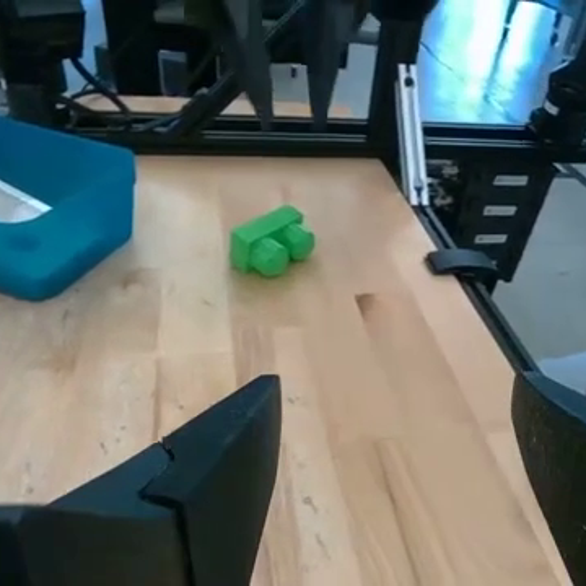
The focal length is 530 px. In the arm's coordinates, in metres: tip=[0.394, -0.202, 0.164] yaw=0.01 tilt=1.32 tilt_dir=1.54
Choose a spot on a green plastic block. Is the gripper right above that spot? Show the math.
Green plastic block: pixel (271, 241)
Where the gripper would land: below the image
Offset right in the image ≈ -0.048 m
Offset up in the image ≈ 0.271 m
Image right, in the arm's axes = (cos(yaw), sin(yaw)) = (cos(0.01), sin(0.01)) = (1.000, 0.010)
Image up, in the arm's axes = (-sin(yaw), cos(yaw)) = (-0.010, 1.000)
Move = offset right · image right + offset up · image up = -0.048 · (1.000, 0.010) + 0.271 · (-0.010, 1.000) = (-0.051, 0.271) m
Target = tip + move = (0.394, -0.202) + (-0.051, 0.271) = (0.343, 0.069) m
Length of the move = √((-0.051)² + 0.271²) = 0.276 m
Lined up (within 0.02 m)? 0.276 ≥ 0.02, so no
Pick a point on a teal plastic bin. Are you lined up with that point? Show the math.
Teal plastic bin: pixel (64, 228)
Where the gripper would land: below the image
Offset right in the image ≈ -0.180 m
Offset up in the image ≈ 0.229 m
Image right, in the arm's axes = (cos(yaw), sin(yaw)) = (cos(0.01), sin(0.01)) = (1.000, 0.010)
Image up, in the arm's axes = (-sin(yaw), cos(yaw)) = (-0.010, 1.000)
Move = offset right · image right + offset up · image up = -0.180 · (1.000, 0.010) + 0.229 · (-0.010, 1.000) = (-0.182, 0.227) m
Target = tip + move = (0.394, -0.202) + (-0.182, 0.227) = (0.212, 0.025) m
Length of the move = √((-0.182)² + 0.227²) = 0.291 m
Lined up (within 0.02 m)? 0.291 ≥ 0.02, so no
